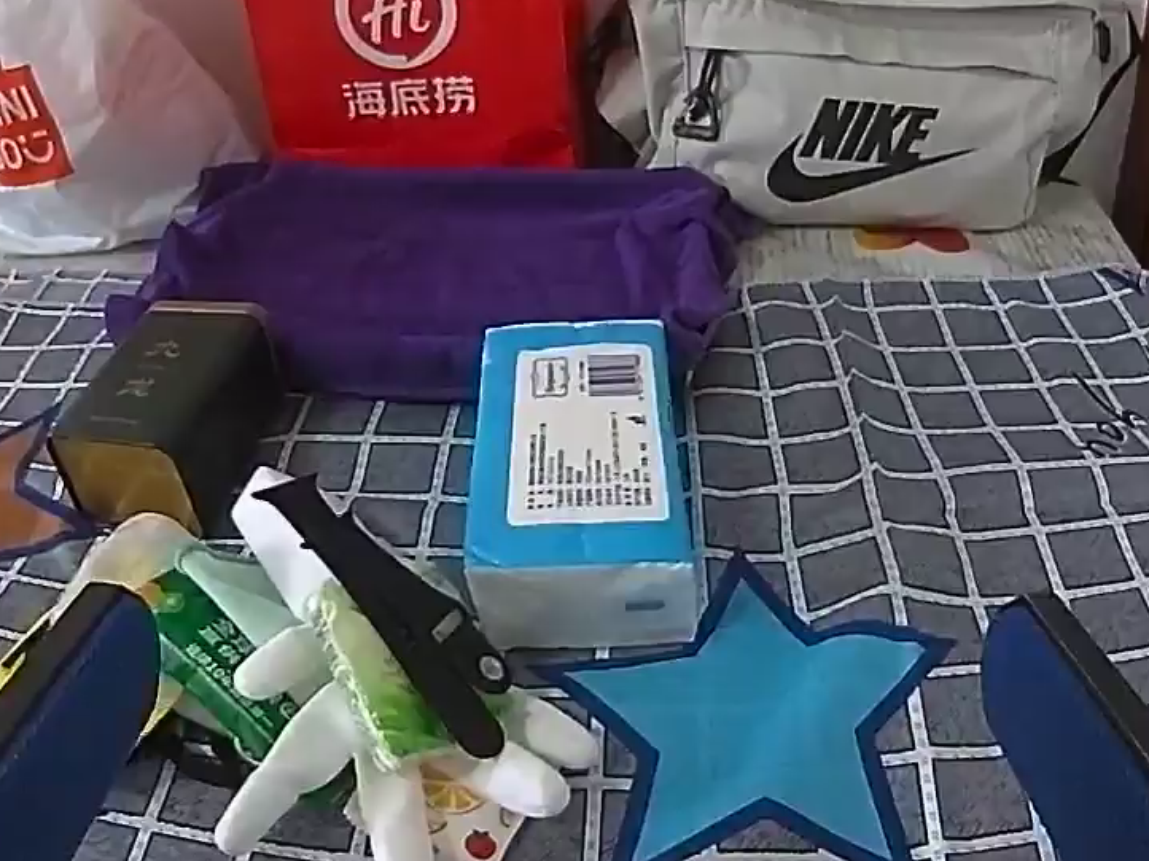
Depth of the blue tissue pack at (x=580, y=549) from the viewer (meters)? It's roughly 0.370m from the lens.
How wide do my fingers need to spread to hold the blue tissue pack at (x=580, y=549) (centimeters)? Best guess: 8.8cm.
